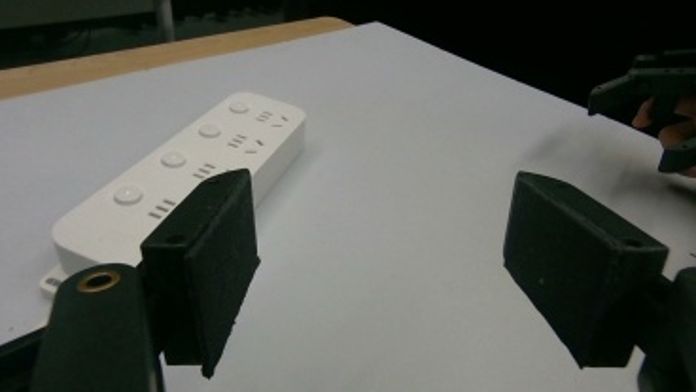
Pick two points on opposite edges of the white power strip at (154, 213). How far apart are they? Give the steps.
Real size ≈ 21.5 cm
Endpoints: (46, 291), (300, 109)
Size in pixels = √((300 − 46)² + (291 − 109)²) = 312 px
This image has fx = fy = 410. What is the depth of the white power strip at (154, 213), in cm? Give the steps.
Distance from the camera = focal length × real size ÷ size in pixels = 410 × 21.5 ÷ 312 = 28.3 cm
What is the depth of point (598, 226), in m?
0.080
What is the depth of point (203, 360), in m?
0.081
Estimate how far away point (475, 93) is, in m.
0.516
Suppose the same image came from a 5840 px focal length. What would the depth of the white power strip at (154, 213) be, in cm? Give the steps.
Distance from the camera = focal length × real size ÷ size in pixels = 5840 × 21.5 ÷ 312 = 402.4 cm
